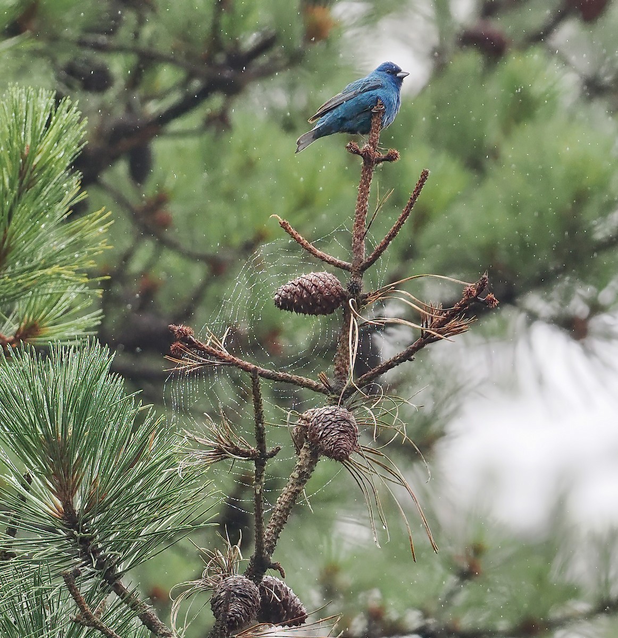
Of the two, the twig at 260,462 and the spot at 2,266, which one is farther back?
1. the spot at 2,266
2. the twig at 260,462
1
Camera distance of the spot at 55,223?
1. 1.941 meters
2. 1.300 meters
2
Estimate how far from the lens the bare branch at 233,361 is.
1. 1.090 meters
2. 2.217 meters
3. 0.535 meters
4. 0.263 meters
1
